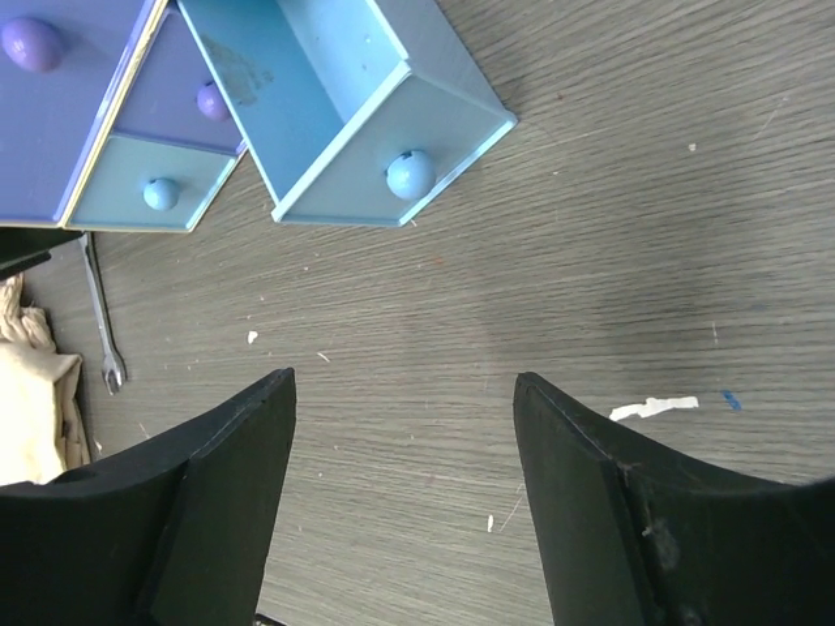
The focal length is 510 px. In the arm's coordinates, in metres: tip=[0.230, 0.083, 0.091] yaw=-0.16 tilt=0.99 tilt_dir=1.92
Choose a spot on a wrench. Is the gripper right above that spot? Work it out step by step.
Wrench: at (114, 372)
Going straight down, the gripper lands at: (522, 352)
Error right in the image ≈ -0.386 m
Error up in the image ≈ -0.045 m
Image right, in the arm's axes = (cos(yaw), sin(yaw)) = (cos(-0.16), sin(-0.16)) = (0.987, -0.159)
Image up, in the arm's axes = (-sin(yaw), cos(yaw)) = (0.159, 0.987)
Move = error right · image right + error up · image up = -0.386 · (0.987, -0.159) + (-0.045) · (0.159, 0.987) = (-0.388, 0.017) m
Target = tip + move = (0.230, 0.083) + (-0.388, 0.017) = (-0.158, 0.100) m
Length of the move = √((-0.388)² + 0.017²) = 0.388 m
Lined up (within 0.02 m)? 0.388 ≥ 0.02, so no
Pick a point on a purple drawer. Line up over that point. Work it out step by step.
Purple drawer: at (50, 110)
Going straight down, the gripper lands at: (522, 352)
Error right in the image ≈ -0.181 m
Error up in the image ≈ 0.109 m
Image right, in the arm's axes = (cos(yaw), sin(yaw)) = (cos(-0.16), sin(-0.16)) = (0.987, -0.159)
Image up, in the arm's axes = (-sin(yaw), cos(yaw)) = (0.159, 0.987)
Move = error right · image right + error up · image up = -0.181 · (0.987, -0.159) + 0.109 · (0.159, 0.987) = (-0.161, 0.136) m
Target = tip + move = (0.230, 0.083) + (-0.161, 0.136) = (0.069, 0.219) m
Length of the move = √((-0.161)² + 0.136²) = 0.211 m
Lined up already (within 0.02 m)? 0.211 ≥ 0.02, so no
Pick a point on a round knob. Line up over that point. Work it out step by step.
Round knob: at (410, 176)
Going straight down, the gripper lands at: (522, 352)
Error right in the image ≈ -0.024 m
Error up in the image ≈ 0.068 m
Image right, in the arm's axes = (cos(yaw), sin(yaw)) = (cos(-0.16), sin(-0.16)) = (0.987, -0.159)
Image up, in the arm's axes = (-sin(yaw), cos(yaw)) = (0.159, 0.987)
Move = error right · image right + error up · image up = -0.024 · (0.987, -0.159) + 0.068 · (0.159, 0.987) = (-0.013, 0.071) m
Target = tip + move = (0.230, 0.083) + (-0.013, 0.071) = (0.217, 0.154) m
Length of the move = √((-0.013)² + 0.071²) = 0.072 m
Lined up already (within 0.02 m)? 0.072 ≥ 0.02, so no
